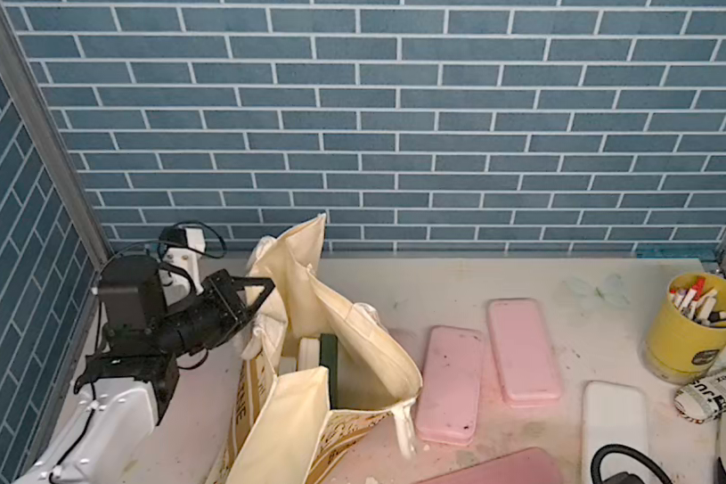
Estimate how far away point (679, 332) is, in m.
0.966
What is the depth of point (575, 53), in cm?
96.0
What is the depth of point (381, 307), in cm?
116.7
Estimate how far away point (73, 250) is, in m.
1.185
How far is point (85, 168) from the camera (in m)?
1.120
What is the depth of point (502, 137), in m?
1.070
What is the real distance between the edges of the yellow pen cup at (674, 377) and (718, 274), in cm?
17.1
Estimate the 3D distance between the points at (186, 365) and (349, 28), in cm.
52.5
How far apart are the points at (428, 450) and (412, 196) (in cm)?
45.0
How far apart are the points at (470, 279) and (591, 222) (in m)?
0.248
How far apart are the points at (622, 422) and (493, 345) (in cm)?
23.2
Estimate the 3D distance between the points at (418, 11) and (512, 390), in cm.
57.2
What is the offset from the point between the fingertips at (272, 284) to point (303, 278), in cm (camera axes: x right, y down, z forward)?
4.2, -0.8, -1.0
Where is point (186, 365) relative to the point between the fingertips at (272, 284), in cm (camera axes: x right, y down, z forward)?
-8.5, 9.8, -8.1
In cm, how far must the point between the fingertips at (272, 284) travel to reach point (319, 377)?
17.4
